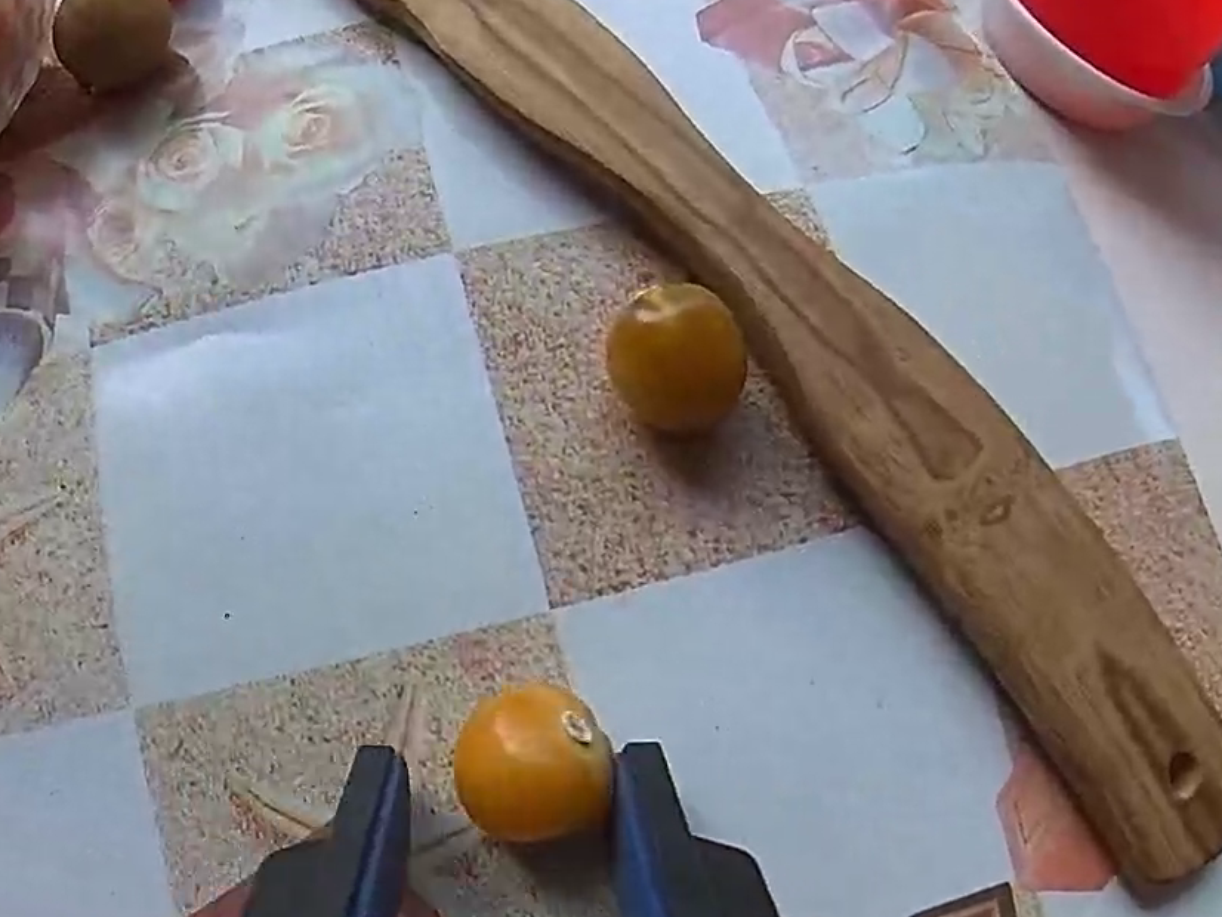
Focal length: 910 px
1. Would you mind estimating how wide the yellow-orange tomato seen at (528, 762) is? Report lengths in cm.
~2.0 centimetres.
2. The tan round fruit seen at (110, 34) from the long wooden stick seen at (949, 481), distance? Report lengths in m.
~0.173 metres.
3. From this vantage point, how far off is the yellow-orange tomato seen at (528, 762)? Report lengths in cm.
~11.2 centimetres.
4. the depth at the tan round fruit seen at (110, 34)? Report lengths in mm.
~147 millimetres.
